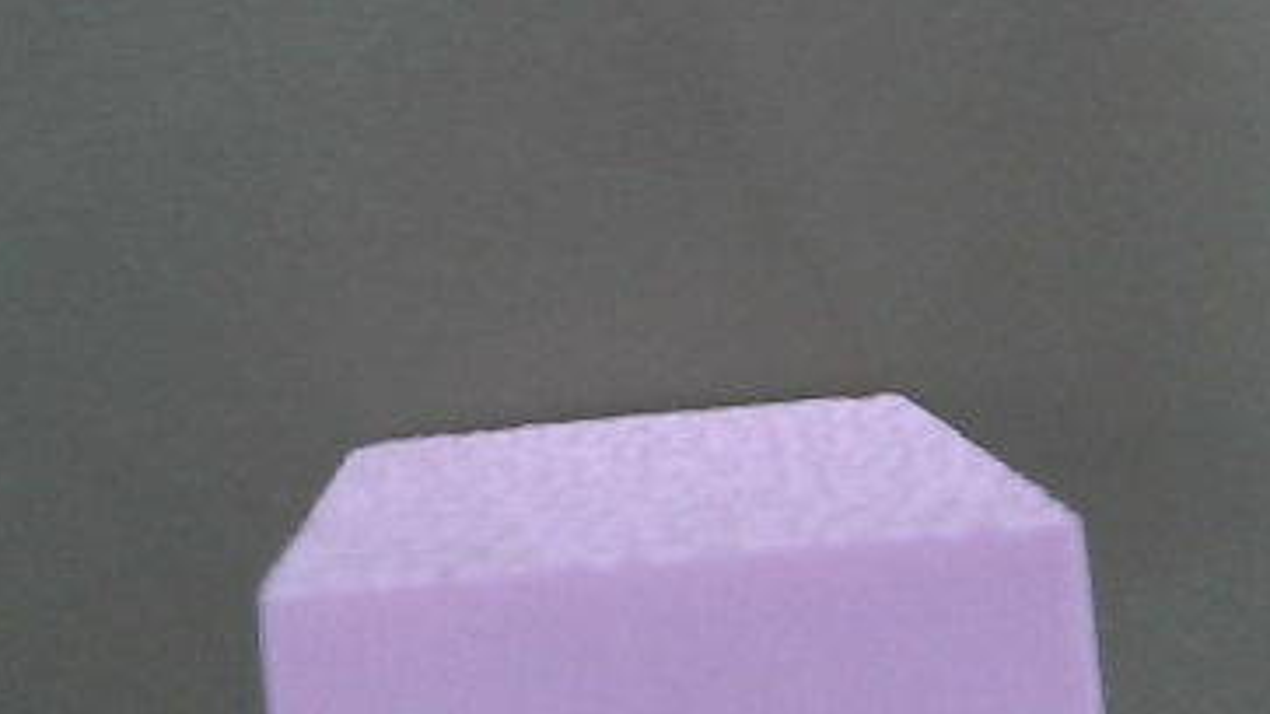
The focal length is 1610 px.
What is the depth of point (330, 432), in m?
0.18
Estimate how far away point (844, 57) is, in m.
0.18
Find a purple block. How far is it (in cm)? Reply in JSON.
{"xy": [711, 687], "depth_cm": 11.8}
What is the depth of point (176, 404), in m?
0.18
